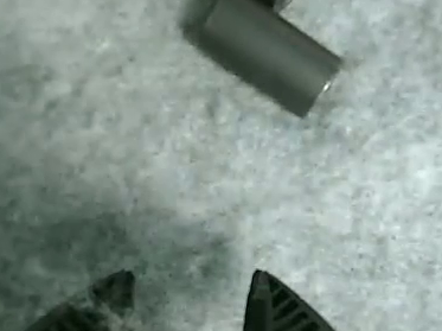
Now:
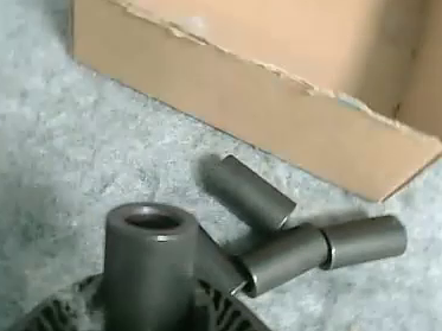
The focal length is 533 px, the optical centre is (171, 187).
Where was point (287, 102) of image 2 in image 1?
out of view
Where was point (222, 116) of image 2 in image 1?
out of view
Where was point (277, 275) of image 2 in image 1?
out of view
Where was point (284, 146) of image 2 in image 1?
out of view
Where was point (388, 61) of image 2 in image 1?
out of view
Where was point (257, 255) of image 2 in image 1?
out of view
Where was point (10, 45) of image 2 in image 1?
out of view
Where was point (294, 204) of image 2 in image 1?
out of view
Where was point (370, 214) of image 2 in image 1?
out of view
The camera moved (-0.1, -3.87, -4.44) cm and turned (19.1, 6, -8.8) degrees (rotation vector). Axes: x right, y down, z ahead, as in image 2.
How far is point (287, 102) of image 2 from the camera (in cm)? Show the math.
In image 1: out of view, so can't triangulate
Depth ≈ 20.1 cm
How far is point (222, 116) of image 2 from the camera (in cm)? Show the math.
In image 1: out of view, so can't triangulate
Depth ≈ 22.7 cm
